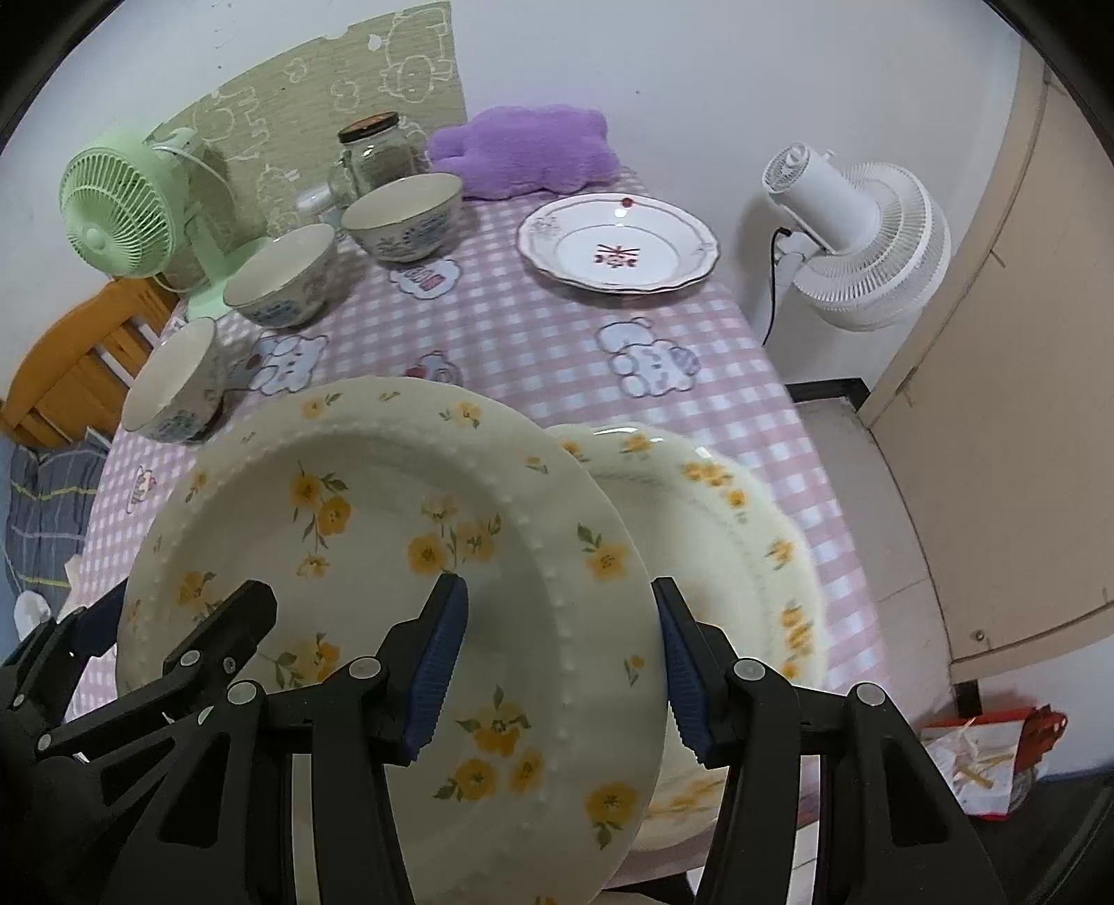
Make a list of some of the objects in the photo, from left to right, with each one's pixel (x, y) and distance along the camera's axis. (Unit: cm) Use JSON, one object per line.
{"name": "floral ceramic bowl", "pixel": [285, 283], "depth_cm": 27.6}
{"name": "floral ceramic bowl", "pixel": [366, 238], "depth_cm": 31.4}
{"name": "glass jar", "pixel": [375, 153], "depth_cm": 34.2}
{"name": "purple plush toy", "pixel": [503, 152], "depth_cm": 38.2}
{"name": "white plate with red rim", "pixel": [616, 243], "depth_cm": 36.3}
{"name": "white fan", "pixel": [872, 246], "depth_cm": 38.5}

